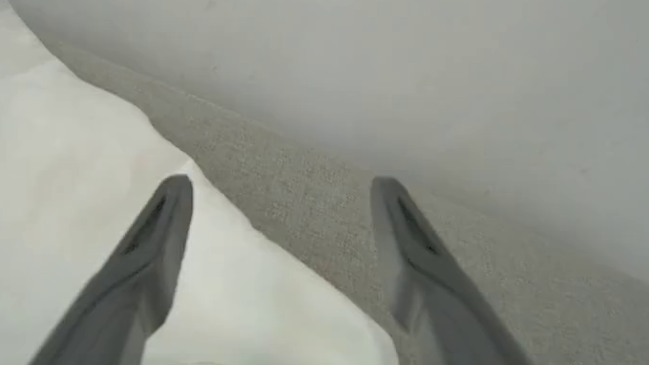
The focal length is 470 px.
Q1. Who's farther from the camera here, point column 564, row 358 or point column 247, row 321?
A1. point column 564, row 358

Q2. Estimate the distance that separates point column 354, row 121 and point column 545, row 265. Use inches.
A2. ~6.9 in

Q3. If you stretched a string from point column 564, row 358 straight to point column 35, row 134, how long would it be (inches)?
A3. ~11.9 in

